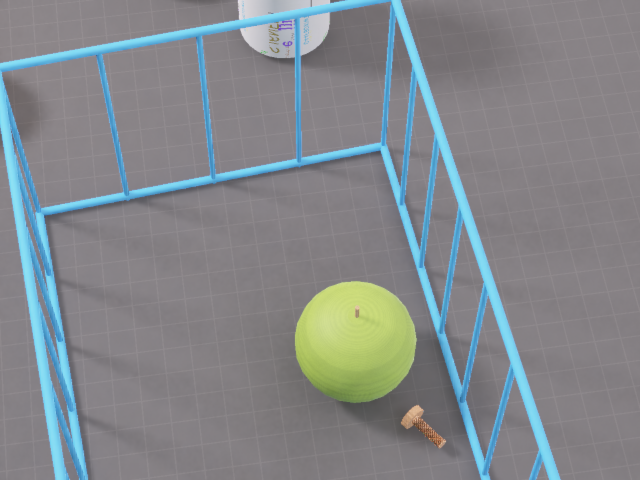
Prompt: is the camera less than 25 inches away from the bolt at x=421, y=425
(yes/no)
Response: no

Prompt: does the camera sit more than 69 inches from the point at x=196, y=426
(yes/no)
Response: no

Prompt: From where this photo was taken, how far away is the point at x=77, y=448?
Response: approximately 33.9 inches

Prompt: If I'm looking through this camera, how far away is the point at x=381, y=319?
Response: approximately 33.1 inches

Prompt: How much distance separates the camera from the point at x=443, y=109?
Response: approximately 38.9 inches

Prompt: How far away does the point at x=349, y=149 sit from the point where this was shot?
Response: approximately 38.0 inches

